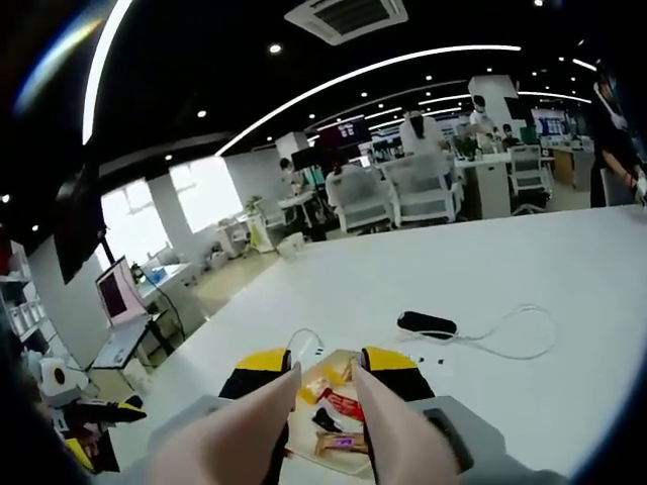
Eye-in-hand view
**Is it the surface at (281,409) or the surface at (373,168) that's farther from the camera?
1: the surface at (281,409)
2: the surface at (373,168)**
2: the surface at (373,168)

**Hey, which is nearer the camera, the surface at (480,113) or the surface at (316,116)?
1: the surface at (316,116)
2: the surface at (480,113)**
2: the surface at (480,113)

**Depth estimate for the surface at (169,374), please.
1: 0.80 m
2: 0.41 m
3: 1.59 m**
2: 0.41 m

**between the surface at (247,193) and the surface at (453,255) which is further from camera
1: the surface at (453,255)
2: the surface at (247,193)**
2: the surface at (247,193)

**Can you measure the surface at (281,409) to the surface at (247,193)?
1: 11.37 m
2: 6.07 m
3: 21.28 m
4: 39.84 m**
2: 6.07 m

